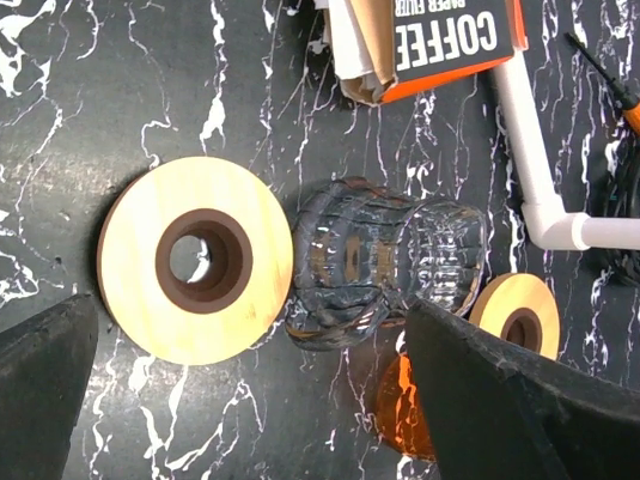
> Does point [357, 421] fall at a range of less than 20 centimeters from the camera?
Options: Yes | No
No
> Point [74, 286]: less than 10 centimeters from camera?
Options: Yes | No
No
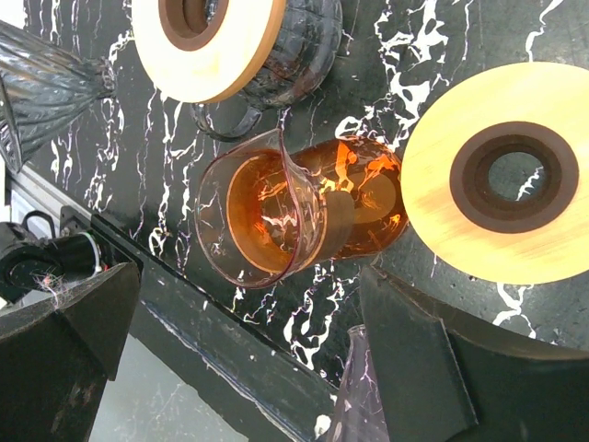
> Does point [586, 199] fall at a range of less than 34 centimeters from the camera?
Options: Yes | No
Yes
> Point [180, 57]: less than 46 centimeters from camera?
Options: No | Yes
Yes
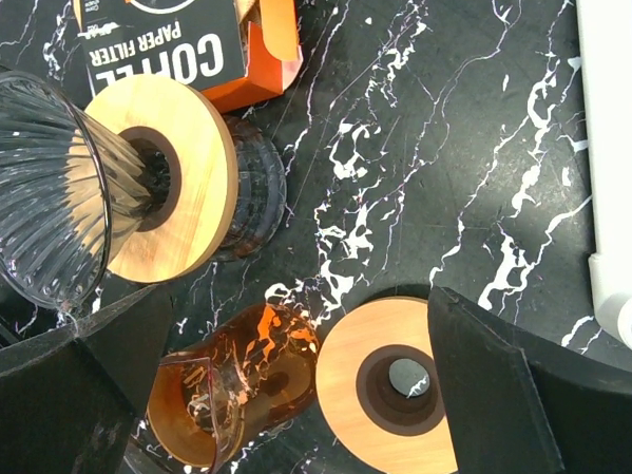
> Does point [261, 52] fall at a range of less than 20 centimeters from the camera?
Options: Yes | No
No
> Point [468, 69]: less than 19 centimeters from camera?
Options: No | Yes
No
